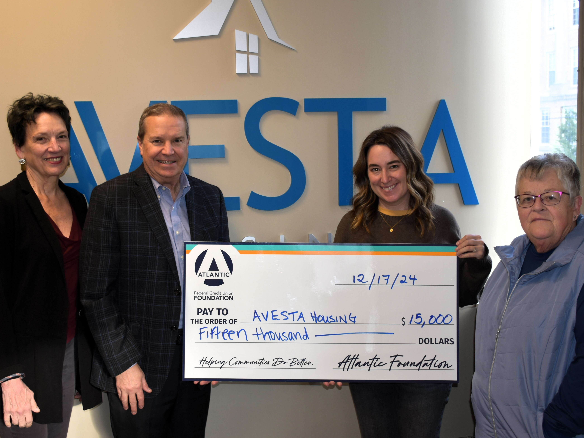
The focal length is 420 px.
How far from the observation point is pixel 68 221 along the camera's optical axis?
2.05 meters

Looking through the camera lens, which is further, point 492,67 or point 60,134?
point 492,67

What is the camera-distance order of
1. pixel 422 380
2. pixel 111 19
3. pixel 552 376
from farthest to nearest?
pixel 111 19, pixel 422 380, pixel 552 376

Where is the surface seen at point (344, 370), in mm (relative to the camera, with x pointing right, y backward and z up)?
(237, -1871, -674)

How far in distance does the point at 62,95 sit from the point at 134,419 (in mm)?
2006

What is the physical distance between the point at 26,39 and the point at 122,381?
2208 mm

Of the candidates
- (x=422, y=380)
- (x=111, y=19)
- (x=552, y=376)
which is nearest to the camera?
(x=552, y=376)

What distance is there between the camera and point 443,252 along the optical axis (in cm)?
180

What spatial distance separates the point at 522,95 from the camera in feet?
9.20

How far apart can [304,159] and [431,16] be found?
4.13 ft

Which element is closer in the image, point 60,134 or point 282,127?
point 60,134

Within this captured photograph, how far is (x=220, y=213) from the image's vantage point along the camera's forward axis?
2.12 metres

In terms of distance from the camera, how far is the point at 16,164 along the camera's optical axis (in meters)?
2.74

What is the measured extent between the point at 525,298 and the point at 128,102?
97.6 inches

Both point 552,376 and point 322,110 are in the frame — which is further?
point 322,110

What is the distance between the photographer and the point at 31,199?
6.27 feet

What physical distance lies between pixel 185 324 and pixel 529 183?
4.98 ft

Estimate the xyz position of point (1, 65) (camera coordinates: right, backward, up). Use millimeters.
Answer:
(-1806, -2686, 957)

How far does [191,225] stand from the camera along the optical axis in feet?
6.43

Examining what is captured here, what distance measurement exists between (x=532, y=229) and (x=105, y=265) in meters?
1.70

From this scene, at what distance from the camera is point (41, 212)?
6.27ft

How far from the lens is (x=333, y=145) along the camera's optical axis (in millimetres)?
2791

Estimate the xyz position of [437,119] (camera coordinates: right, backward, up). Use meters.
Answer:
(0.96, -2.75, 0.66)
